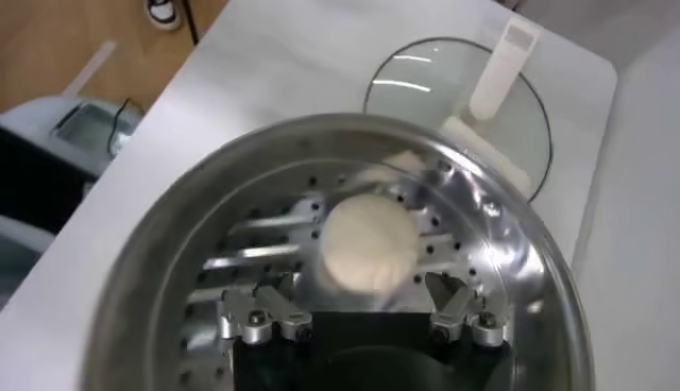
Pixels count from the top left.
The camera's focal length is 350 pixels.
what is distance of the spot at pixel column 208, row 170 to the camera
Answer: I'd estimate 21.7 centimeters.
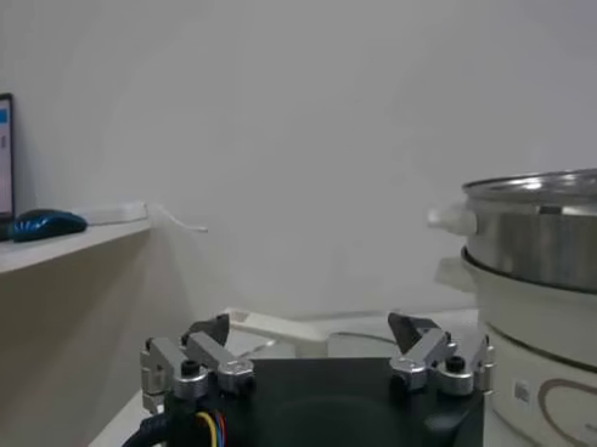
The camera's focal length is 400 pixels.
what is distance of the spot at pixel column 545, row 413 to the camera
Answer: I'd estimate 31.3 centimeters.
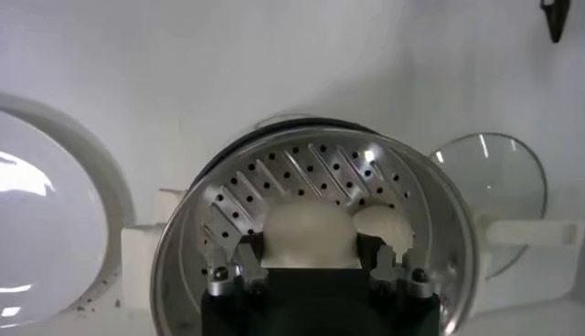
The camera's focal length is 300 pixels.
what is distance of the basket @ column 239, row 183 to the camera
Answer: I'd estimate 30.4 centimeters.
